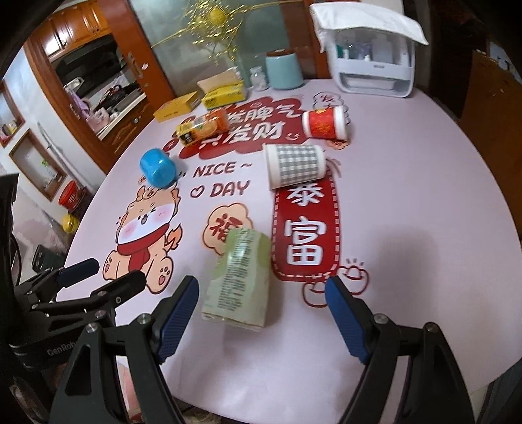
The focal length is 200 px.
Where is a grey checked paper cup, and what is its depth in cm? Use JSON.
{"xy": [292, 164], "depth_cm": 26.1}
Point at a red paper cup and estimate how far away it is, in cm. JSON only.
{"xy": [327, 124], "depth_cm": 30.9}
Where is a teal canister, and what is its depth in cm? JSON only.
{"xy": [283, 69], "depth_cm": 46.9}
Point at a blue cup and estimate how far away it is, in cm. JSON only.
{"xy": [156, 165], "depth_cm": 35.4}
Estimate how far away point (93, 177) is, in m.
1.071
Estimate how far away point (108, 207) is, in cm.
42.9
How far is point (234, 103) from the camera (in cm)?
54.7
